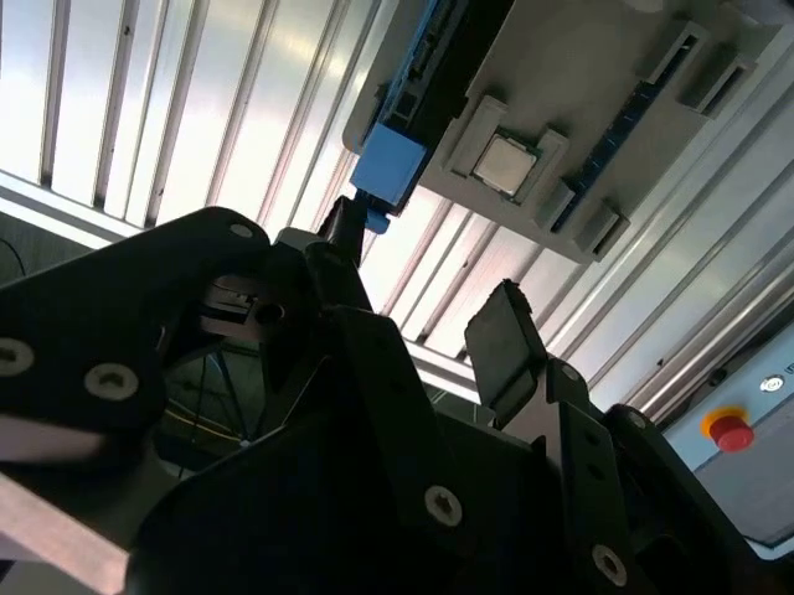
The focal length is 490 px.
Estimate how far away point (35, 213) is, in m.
0.383
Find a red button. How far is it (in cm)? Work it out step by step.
Location: (732, 434)
Edge pixels: (721, 417), (743, 449)
Span in the image = √((743 - 721)² + (449 - 417)²) = 39 px
Physical span ≈ 3.2 cm
Depth = focal length · physical span / span in the image = 490 · 3.2 / 39 = 40.2 cm
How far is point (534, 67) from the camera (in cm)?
30.5
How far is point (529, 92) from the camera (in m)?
0.313
